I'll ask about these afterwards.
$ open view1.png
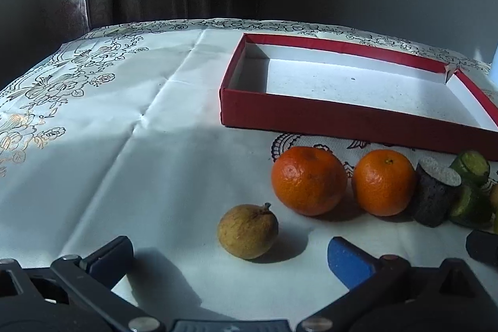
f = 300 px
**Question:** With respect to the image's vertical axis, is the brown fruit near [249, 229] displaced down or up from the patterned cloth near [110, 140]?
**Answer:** Down

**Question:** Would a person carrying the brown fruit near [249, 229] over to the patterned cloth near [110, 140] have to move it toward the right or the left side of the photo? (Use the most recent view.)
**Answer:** Left

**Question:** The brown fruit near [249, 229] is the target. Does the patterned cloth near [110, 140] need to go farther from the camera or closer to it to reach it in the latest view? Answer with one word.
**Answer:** Closer

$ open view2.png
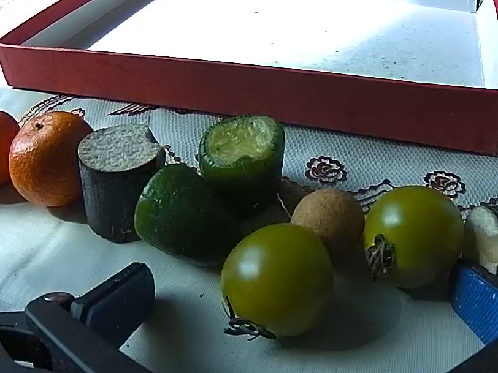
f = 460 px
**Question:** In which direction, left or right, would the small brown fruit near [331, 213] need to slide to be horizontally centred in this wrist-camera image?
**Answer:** Left

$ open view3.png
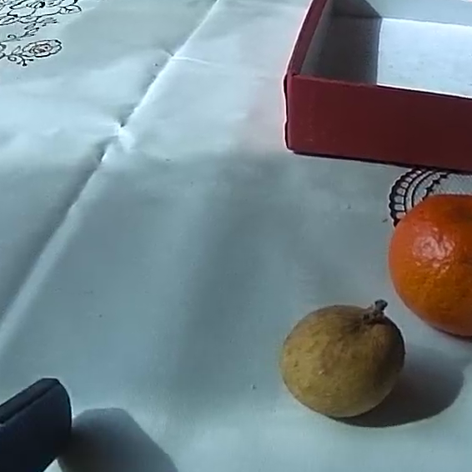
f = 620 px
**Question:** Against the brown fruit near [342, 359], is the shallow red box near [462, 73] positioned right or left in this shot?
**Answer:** Right

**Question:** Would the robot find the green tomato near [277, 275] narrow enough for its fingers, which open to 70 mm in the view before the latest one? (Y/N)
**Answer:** Y

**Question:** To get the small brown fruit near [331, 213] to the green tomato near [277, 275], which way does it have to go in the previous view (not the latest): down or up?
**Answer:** Down

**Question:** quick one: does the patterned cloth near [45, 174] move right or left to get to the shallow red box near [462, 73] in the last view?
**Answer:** Right

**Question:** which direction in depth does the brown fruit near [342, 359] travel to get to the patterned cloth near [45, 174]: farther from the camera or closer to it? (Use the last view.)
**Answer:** Farther

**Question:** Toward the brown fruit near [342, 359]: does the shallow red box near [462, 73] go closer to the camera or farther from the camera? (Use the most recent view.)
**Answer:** Closer

